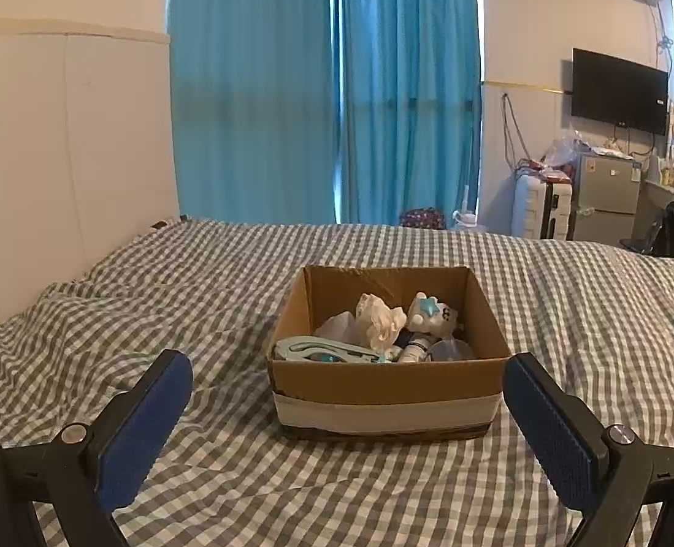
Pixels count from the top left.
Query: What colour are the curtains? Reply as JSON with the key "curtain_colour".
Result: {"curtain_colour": "blue"}
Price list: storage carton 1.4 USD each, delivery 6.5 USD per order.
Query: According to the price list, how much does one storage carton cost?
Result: One storage carton costs 1.4 USD.
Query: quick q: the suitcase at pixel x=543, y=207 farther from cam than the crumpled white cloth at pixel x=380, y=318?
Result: yes
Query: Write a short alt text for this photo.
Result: Cardboard box of odds and ends on a bed
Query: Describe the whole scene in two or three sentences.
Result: An open cardboard box filled with assorted small items sits on a bed with a checked cover, between two gripper fingers. Behind the bed are closed curtains, with a pale wall on the left. On the right are a wall-mounted TV, a suitcase and a small fridge.
